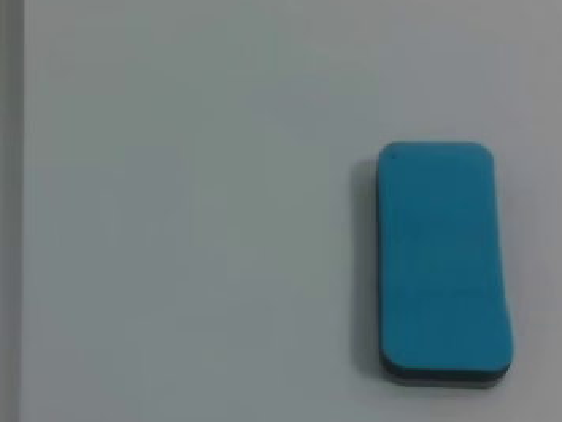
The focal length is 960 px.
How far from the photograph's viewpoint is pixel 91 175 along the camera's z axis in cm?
45.3

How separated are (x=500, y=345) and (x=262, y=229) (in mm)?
118

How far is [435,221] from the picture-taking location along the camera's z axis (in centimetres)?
40.6

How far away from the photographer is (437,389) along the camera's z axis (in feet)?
1.316

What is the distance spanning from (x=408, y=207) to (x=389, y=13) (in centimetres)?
11.7

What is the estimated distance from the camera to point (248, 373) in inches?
16.35

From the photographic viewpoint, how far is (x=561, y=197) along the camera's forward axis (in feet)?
1.445

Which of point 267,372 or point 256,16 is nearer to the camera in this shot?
point 267,372

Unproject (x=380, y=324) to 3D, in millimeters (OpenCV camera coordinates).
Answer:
(40, 46, 395)

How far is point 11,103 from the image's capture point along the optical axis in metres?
0.471

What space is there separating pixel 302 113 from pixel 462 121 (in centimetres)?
7.4

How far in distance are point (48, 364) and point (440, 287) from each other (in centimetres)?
17.2

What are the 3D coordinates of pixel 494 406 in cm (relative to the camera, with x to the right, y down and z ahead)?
(8.8, 8.1, 40.8)

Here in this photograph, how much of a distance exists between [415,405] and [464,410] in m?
0.020

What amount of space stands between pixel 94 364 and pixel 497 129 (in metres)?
0.212

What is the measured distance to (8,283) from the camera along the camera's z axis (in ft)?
1.427

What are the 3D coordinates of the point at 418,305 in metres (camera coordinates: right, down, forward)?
(0.055, 0.038, 0.389)

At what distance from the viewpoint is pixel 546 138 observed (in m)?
0.451

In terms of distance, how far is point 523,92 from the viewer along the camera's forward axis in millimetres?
460
